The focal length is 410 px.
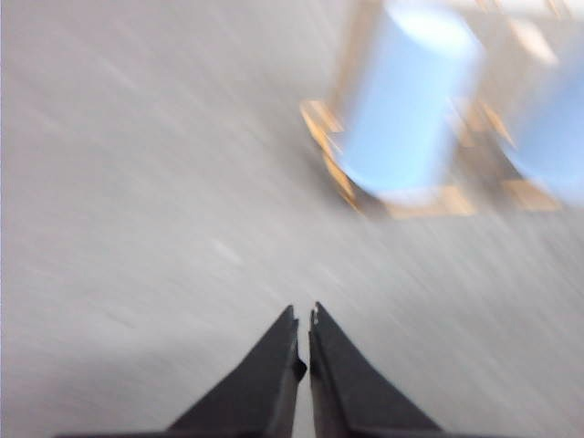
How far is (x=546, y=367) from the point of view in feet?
0.97

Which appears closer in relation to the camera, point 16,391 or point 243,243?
point 16,391

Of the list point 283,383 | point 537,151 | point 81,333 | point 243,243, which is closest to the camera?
point 283,383

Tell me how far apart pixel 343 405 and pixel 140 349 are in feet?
0.70

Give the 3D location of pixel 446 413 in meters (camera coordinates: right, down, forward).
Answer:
(0.090, 0.123, 0.261)

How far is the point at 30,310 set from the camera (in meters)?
0.26

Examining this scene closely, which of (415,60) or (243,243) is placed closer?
(415,60)

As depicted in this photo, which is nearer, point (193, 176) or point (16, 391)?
point (16, 391)

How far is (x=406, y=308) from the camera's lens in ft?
1.01

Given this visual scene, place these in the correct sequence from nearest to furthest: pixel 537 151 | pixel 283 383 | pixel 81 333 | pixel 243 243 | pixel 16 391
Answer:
pixel 283 383
pixel 16 391
pixel 81 333
pixel 243 243
pixel 537 151

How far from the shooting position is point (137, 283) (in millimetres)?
284

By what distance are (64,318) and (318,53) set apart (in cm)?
42.7

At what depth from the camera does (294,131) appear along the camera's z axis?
424mm

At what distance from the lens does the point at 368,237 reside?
1.141 ft

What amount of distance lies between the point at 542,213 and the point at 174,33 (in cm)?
45.8

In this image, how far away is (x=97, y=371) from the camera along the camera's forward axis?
0.793 feet

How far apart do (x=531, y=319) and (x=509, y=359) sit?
0.05 meters

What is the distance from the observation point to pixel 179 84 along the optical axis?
0.44 metres

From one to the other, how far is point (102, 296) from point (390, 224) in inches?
9.03

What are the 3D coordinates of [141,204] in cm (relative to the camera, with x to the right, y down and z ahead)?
(-12.8, -1.1, 32.8)

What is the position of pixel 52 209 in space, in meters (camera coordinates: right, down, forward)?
(-0.187, -0.007, 0.310)

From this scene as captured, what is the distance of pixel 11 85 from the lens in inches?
15.45

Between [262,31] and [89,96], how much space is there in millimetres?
247
